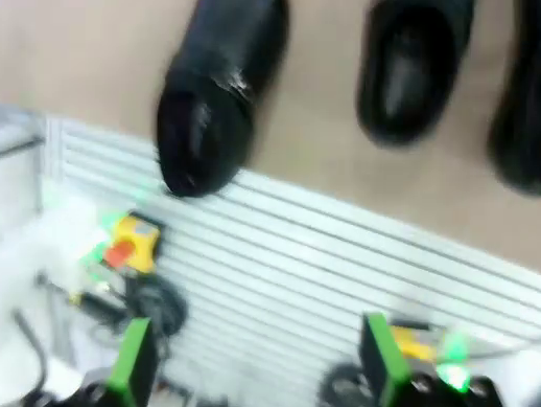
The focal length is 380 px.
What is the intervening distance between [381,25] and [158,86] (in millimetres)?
263

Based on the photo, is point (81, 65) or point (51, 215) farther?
point (51, 215)

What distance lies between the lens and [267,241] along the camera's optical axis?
599 millimetres

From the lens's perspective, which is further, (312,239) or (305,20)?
(312,239)

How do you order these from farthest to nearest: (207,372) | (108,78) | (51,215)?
(207,372), (51,215), (108,78)

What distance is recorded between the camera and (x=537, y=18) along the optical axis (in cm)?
21.6

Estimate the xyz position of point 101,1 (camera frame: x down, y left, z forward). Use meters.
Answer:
(-0.247, 0.201, 0.384)

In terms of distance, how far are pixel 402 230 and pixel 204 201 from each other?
12.24 inches

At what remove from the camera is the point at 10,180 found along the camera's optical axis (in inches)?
30.53

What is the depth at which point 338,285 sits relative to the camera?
0.59 m

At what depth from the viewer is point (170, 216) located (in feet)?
2.11

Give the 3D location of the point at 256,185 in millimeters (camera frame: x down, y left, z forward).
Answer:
(-27, 21, 569)

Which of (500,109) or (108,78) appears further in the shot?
(108,78)

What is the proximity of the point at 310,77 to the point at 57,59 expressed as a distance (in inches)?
13.53

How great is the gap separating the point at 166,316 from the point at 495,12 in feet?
2.34

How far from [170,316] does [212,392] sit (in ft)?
0.80

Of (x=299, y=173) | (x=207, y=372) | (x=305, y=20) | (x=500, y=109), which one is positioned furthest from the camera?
(x=207, y=372)

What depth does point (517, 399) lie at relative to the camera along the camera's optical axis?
1.735 feet

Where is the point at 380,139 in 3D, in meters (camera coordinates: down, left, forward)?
(-0.046, -0.080, 0.266)

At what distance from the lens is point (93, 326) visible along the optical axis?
817mm

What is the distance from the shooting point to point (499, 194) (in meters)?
0.33

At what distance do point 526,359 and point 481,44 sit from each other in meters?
0.52

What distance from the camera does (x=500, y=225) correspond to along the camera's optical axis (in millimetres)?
343
